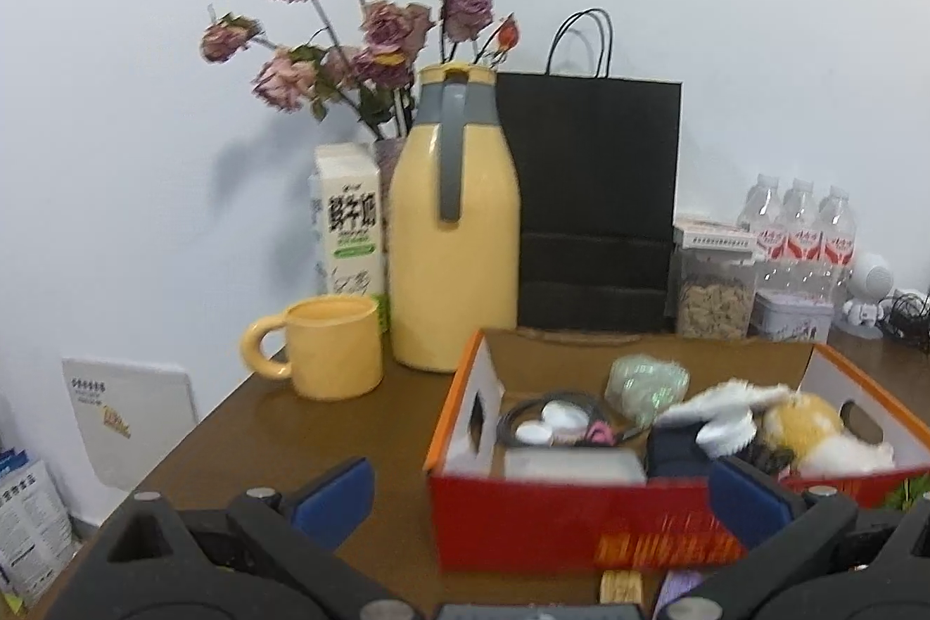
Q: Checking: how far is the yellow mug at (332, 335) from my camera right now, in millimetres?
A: Close to 444 millimetres.
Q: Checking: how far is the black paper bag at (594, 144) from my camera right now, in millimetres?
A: Close to 611 millimetres.
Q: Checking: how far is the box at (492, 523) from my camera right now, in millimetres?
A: Close to 256 millimetres.
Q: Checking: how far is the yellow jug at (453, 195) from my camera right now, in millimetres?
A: Close to 458 millimetres.
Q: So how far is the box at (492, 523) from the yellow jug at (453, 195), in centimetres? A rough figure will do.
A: About 30 centimetres.
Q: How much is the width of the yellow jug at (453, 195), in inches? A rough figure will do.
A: Looks like 5 inches.
